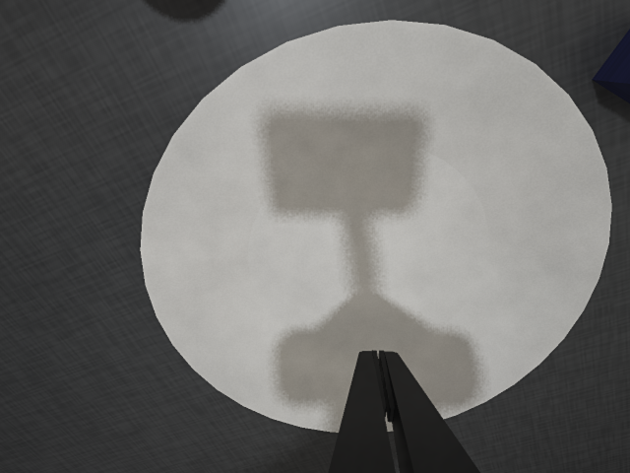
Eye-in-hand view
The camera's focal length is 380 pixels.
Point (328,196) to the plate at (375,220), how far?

Around 2.8 cm.

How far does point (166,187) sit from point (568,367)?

Around 27.3 cm.

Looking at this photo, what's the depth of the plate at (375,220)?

Around 19.9 cm.

